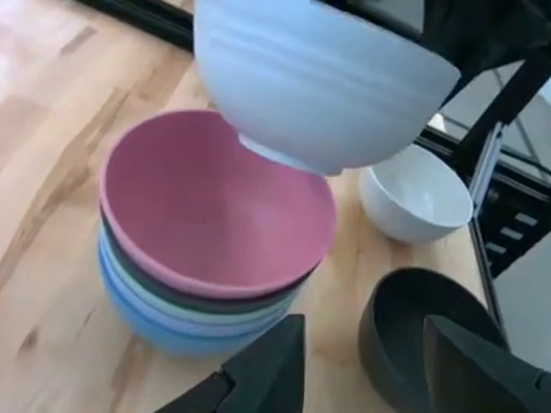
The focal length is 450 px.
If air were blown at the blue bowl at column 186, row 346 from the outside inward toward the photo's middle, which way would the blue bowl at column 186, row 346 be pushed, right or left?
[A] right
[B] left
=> [A] right
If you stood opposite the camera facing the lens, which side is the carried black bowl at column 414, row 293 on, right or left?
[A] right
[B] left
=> [B] left
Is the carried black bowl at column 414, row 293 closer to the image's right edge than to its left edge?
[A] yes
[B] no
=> [A] yes
